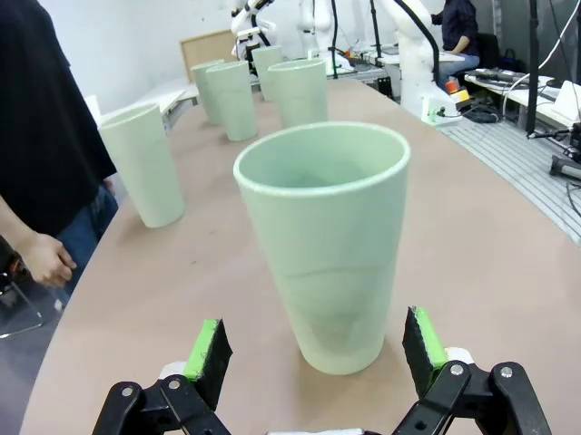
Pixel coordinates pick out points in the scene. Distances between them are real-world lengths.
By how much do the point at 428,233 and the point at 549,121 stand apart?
87.1cm

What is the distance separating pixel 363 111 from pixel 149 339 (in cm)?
66.3

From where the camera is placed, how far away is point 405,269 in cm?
30.4

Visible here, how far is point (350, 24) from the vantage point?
107.44 inches

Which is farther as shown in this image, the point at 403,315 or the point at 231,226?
the point at 231,226

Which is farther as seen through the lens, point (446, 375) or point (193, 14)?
point (193, 14)

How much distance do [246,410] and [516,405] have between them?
0.191 metres

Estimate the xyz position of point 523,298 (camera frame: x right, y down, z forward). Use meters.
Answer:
(0.205, 0.058, 0.245)

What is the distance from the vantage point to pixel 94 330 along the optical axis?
0.292m

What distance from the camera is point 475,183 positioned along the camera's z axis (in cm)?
41.1

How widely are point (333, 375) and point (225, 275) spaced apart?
16.1 centimetres

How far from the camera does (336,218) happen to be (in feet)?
0.433

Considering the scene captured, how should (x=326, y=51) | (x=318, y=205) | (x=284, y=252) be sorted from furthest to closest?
(x=326, y=51) > (x=284, y=252) > (x=318, y=205)

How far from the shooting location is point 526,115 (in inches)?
35.17

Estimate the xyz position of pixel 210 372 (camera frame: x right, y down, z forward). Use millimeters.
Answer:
(-31, 50, 108)

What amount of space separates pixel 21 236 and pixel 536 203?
40.27 inches

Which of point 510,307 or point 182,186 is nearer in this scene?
point 510,307

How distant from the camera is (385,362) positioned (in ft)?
0.748

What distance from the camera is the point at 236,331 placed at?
274 mm

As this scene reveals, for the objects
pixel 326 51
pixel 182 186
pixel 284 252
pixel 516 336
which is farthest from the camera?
pixel 326 51

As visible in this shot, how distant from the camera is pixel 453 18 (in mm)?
2074

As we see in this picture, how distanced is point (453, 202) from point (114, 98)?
2.596 meters

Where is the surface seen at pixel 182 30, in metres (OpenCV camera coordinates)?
(-1.230, -2.182, 2.876)
